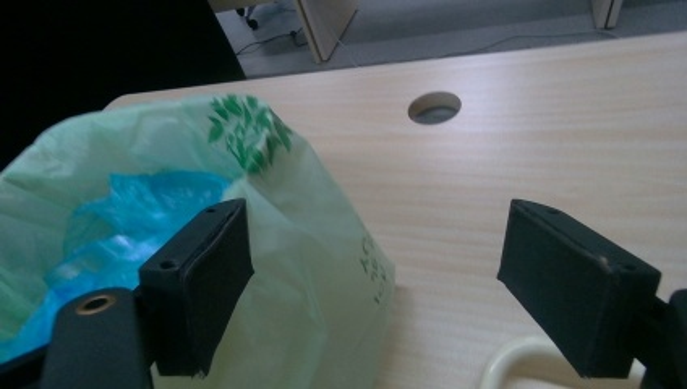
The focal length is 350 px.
(1) How far back from point x=167, y=159 is point x=431, y=247 along the optical axis?
A: 2.1 inches
B: 9.3 inches
C: 4.5 inches
Solution: A: 2.1 inches
(2) Check: point x=572, y=21 nearer than 40 inches to camera?
A: No
B: Yes
Solution: A: No
(3) Is it point x=684, y=234 or point x=626, y=167 that's closer to the camera?
A: point x=626, y=167
B: point x=684, y=234
Solution: B: point x=684, y=234
(4) What's the depth of point x=507, y=261 in this frame?
A: 3.9 inches
B: 1.9 inches
Solution: A: 3.9 inches
(5) Distance from point x=626, y=167 to point x=431, y=247?
A: 5.6 inches
B: 2.8 inches
C: 8.0 inches
D: 3.9 inches
Solution: A: 5.6 inches
(6) How far does the camera sit from point x=418, y=277?
A: 13.9 inches
B: 6.0 inches
C: 9.1 inches
Solution: C: 9.1 inches
